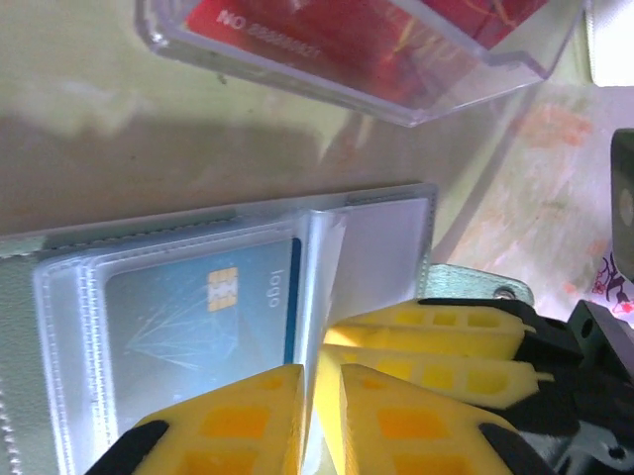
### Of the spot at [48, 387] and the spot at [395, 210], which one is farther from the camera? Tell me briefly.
Looks like the spot at [395, 210].

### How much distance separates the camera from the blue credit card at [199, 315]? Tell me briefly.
Looks like 97 millimetres.

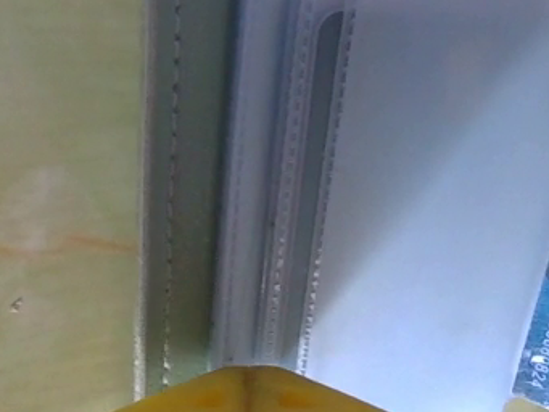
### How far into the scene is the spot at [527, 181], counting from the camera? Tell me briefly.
Approximately 116 millimetres.

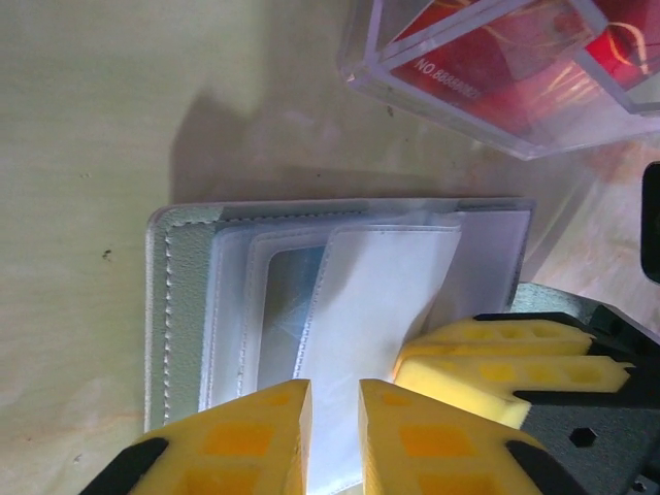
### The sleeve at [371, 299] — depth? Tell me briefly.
118 millimetres from the camera.

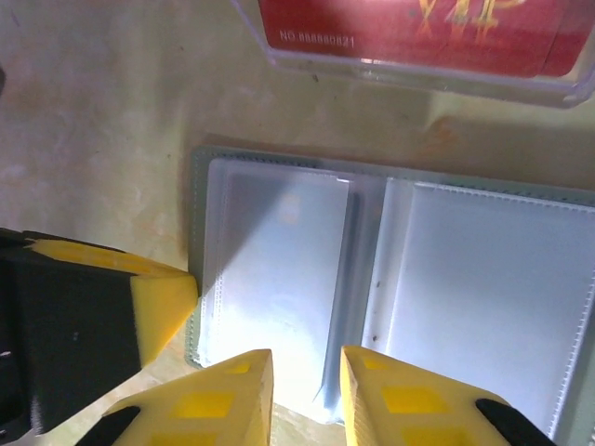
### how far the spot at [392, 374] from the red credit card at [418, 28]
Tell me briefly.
Roughly 91 millimetres in a straight line.

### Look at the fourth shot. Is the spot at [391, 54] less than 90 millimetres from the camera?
No.

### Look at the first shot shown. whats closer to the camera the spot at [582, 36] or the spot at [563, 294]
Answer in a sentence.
It's the spot at [582, 36].

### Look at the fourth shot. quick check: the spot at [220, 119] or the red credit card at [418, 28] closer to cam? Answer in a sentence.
The red credit card at [418, 28] is in front.

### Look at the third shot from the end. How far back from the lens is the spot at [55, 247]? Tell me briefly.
Roughly 83 millimetres from the viewpoint.

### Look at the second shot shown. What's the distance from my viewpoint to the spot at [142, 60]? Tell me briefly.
79 millimetres, roughly.

